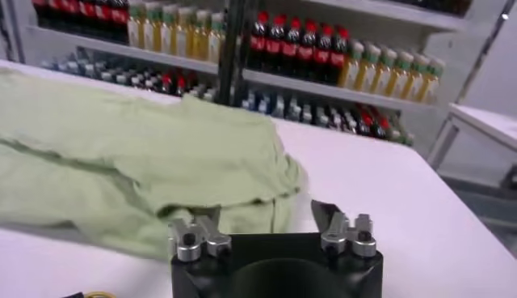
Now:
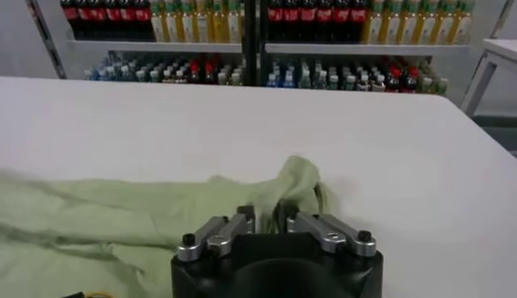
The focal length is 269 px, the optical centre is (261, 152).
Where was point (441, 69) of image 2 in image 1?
[409, 124]
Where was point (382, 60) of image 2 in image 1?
[356, 106]
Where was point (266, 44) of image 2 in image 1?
[244, 71]
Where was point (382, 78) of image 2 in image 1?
[354, 123]
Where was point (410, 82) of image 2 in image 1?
[380, 132]
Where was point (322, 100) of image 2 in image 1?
[286, 132]
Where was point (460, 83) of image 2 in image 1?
[425, 141]
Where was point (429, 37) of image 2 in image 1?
[401, 93]
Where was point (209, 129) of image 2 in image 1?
[144, 142]
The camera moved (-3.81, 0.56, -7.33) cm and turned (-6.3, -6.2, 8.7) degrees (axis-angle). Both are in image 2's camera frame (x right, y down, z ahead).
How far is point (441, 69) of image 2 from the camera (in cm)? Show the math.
Match in image 1: (409, 124)
Lens distortion: small
Corrected for the turn = (409, 124) rotated by (6.3, 6.2, -8.7) degrees = (444, 64)
Shift in y = 64 − 69 = -5 px, too small to triangulate
Depth ≈ 139.8 cm
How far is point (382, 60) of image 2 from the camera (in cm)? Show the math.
Match in image 1: (356, 106)
Lens distortion: small
Corrected for the turn = (356, 106) rotated by (6.3, 6.2, -8.7) degrees = (382, 55)
Shift in y = 55 − 60 = -5 px, too small to triangulate
Depth ≈ 143.2 cm
